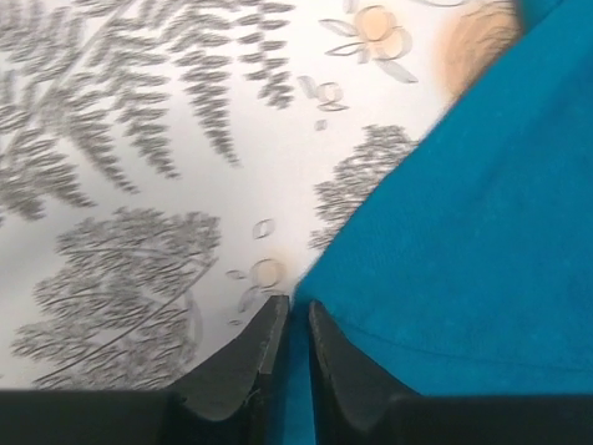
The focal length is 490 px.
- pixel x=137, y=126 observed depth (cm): 14.1
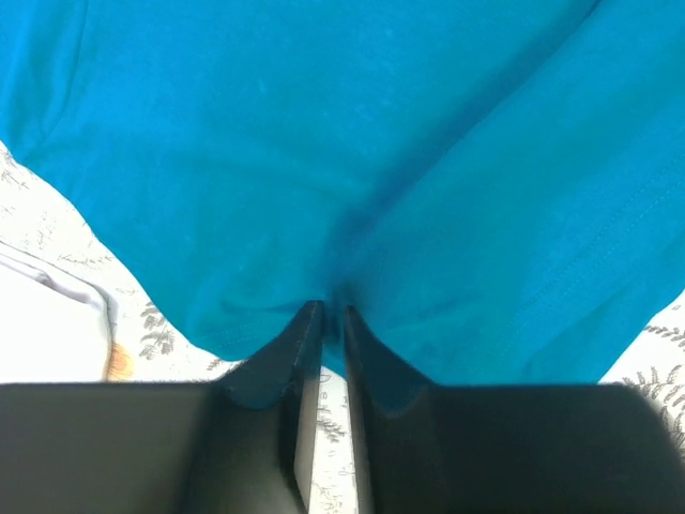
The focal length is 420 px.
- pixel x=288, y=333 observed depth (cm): 11.0
